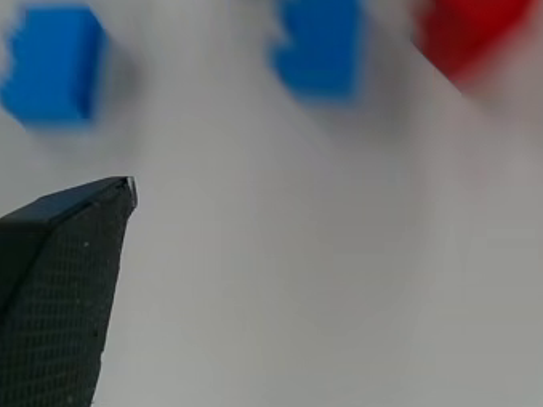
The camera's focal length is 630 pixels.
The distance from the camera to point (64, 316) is 8 cm.
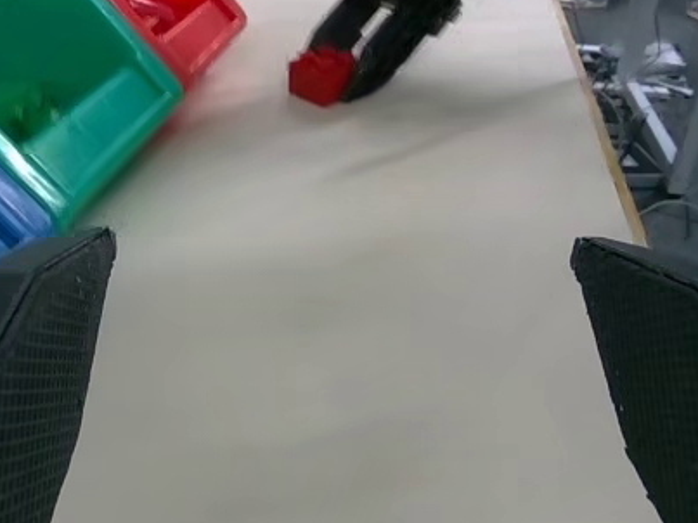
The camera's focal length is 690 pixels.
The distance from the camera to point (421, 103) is 37 cm.
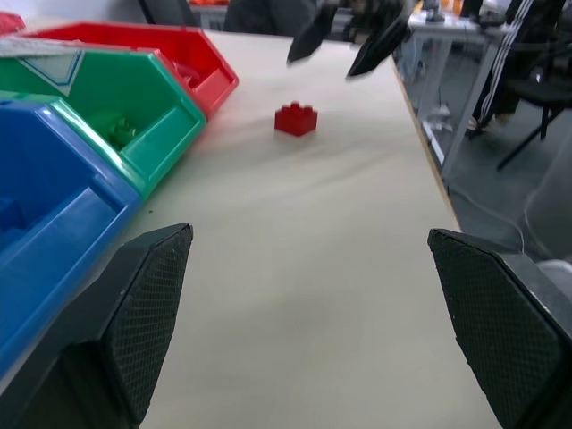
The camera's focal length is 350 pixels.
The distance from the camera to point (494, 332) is 7 cm.
